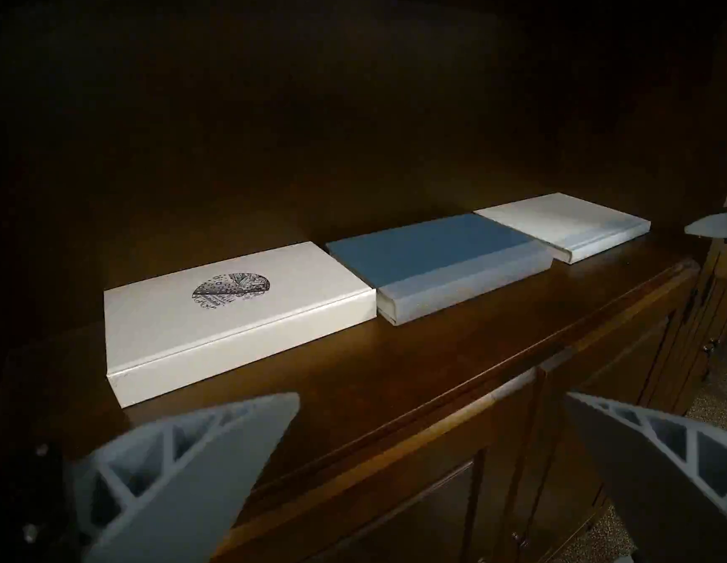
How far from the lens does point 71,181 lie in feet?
1.217

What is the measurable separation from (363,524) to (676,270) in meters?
0.528

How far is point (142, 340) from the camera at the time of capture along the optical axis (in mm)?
340

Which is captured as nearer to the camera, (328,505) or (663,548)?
(663,548)

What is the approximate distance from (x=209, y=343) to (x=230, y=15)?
1.009 ft

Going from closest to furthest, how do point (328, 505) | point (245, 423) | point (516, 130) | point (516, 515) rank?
point (245, 423)
point (328, 505)
point (516, 515)
point (516, 130)

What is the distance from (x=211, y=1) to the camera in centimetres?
36.5

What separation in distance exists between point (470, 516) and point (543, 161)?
594 millimetres

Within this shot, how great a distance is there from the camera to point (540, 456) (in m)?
0.433

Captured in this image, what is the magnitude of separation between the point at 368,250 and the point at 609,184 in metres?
0.479

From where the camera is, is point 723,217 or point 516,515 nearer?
point 723,217

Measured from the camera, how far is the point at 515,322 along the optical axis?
15.69 inches

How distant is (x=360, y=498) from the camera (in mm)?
275

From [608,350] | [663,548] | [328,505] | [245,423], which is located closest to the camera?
[663,548]

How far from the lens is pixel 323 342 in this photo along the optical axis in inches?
15.08

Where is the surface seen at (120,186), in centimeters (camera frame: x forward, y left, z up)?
(39.5, 23.6, 9.1)

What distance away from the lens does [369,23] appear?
44.6 centimetres

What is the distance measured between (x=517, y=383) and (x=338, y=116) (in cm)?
35.6

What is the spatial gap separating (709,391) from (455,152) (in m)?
1.421

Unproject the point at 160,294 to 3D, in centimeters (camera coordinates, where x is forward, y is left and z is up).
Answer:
(41.0, 20.1, -1.3)

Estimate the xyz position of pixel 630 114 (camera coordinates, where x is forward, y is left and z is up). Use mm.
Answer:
(586, -431, 279)

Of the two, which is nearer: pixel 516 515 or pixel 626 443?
pixel 626 443

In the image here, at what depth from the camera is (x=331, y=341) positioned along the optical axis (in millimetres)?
383
